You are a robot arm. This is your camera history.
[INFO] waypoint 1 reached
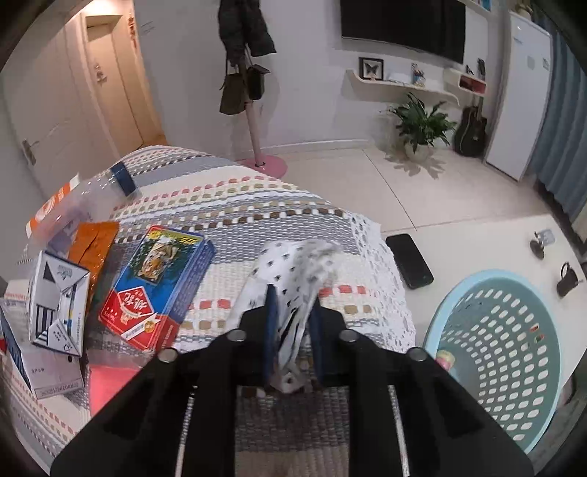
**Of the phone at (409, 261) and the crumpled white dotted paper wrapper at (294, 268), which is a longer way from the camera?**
phone

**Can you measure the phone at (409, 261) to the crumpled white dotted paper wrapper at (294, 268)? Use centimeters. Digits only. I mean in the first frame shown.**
48.4

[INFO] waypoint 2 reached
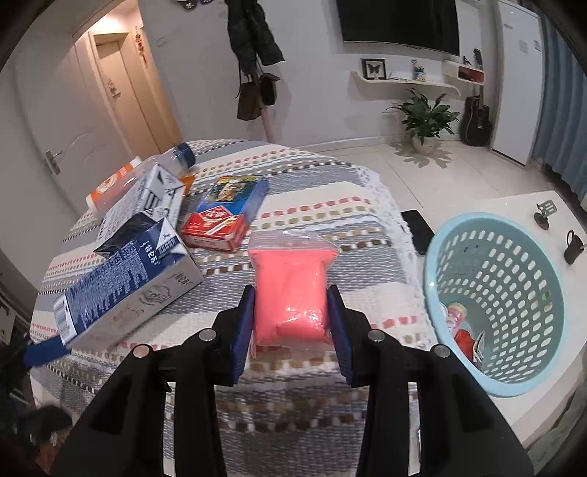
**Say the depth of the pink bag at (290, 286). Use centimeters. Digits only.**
10.7

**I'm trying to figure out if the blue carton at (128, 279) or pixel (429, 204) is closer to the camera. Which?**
blue carton at (128, 279)

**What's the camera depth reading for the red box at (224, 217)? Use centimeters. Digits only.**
19.7

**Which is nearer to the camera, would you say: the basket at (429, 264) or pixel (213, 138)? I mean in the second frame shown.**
basket at (429, 264)

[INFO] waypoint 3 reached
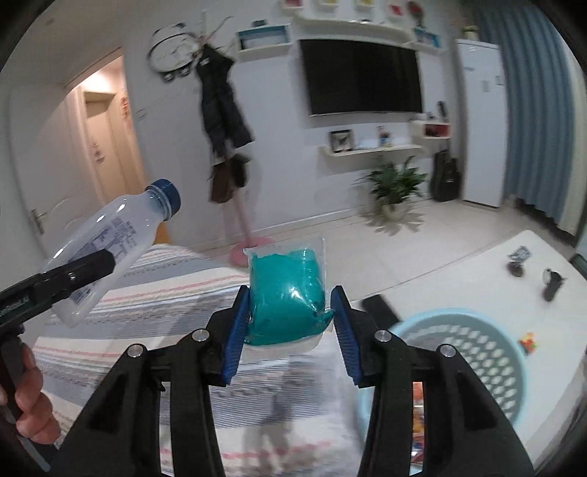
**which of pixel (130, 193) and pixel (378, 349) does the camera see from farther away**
pixel (130, 193)

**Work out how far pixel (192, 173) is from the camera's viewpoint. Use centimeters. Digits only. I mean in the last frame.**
156.4

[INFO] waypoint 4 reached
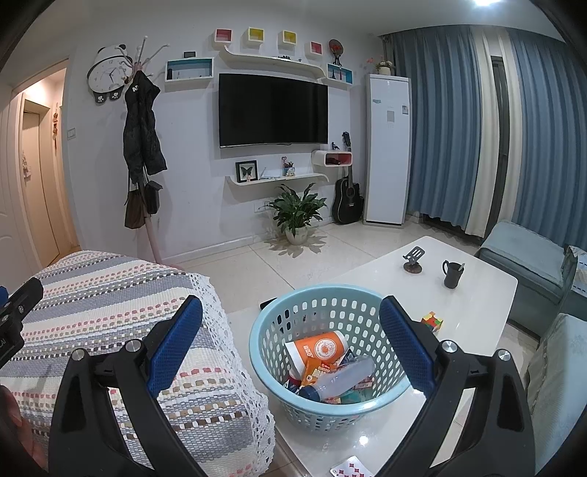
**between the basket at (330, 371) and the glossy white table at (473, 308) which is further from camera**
glossy white table

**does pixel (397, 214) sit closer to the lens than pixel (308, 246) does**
No

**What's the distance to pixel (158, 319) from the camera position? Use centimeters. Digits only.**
24.4

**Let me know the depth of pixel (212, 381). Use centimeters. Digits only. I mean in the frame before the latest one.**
6.1

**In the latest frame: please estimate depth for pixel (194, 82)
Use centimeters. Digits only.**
132.1

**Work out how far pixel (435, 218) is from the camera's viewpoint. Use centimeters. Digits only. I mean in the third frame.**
171.8

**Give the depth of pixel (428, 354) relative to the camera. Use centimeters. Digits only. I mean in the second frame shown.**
6.3

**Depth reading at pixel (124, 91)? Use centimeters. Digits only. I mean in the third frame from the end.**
184.4

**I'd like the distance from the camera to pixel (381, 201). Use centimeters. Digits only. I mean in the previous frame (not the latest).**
170.6

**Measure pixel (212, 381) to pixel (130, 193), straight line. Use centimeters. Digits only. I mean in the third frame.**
360.7

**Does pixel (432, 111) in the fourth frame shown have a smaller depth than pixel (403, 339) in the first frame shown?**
No

